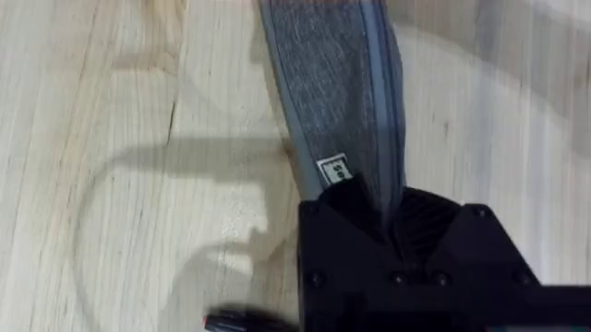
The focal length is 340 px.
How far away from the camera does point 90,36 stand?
247mm

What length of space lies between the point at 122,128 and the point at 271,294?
16.2 cm

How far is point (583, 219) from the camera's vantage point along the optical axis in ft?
0.910

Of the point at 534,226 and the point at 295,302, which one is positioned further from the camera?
the point at 534,226

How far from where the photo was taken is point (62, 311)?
0.226 metres

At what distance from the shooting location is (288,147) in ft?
0.840

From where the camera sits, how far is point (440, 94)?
275mm

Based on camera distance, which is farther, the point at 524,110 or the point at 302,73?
the point at 524,110

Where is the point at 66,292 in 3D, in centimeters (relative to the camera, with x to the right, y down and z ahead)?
(-15.3, 8.4, 22.8)

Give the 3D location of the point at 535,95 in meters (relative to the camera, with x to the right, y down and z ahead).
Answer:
(0.204, -0.063, 0.284)

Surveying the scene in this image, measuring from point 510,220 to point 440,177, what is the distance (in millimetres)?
67

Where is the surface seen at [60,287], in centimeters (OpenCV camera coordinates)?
(-15.8, 8.0, 22.8)

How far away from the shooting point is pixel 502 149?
27.6cm

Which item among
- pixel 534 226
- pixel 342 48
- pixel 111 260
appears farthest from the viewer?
pixel 534 226

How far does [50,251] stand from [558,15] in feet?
1.463

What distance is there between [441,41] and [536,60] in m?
0.086

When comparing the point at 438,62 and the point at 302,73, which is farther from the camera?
the point at 438,62

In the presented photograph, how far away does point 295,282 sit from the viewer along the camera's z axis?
0.808 feet

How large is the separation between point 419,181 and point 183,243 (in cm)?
18.5

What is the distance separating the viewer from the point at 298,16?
7.93 inches

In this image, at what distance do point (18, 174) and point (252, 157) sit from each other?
0.161 metres

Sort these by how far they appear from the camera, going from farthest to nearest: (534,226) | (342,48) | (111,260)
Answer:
(534,226), (111,260), (342,48)

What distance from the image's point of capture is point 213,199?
0.805 feet
